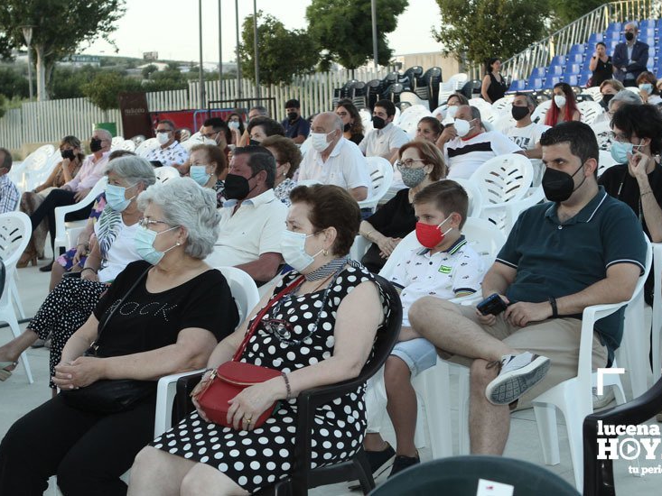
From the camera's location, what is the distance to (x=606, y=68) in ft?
45.1

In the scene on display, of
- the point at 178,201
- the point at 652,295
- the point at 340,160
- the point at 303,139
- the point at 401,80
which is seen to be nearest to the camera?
the point at 178,201

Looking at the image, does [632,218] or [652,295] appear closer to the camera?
[632,218]

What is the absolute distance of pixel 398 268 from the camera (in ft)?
13.6

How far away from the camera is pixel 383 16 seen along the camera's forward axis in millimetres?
26331

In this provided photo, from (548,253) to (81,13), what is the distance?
30656mm

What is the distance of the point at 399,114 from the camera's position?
12.5 metres

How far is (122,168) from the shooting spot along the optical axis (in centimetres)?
496

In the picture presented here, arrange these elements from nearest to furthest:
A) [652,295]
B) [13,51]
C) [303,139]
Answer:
1. [652,295]
2. [303,139]
3. [13,51]

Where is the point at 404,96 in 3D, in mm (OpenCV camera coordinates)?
(1128, -2334, 14823)

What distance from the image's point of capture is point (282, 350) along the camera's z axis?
9.87ft

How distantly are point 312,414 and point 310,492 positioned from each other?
0.99m

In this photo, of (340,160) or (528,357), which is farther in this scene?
(340,160)

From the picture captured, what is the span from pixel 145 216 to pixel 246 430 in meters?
1.07

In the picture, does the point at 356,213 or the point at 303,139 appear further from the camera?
the point at 303,139

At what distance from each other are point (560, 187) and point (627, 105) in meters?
1.18

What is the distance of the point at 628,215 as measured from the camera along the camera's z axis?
3.50 meters

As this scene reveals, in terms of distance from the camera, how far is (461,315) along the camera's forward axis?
3.48 meters

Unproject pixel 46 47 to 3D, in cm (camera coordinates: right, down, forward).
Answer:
(-947, -669, 3175)

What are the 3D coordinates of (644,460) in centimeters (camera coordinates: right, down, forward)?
(116, 79, 357)

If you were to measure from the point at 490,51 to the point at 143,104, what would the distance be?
10308mm

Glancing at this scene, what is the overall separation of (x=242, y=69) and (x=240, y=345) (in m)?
19.4

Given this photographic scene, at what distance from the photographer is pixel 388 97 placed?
15.2 m
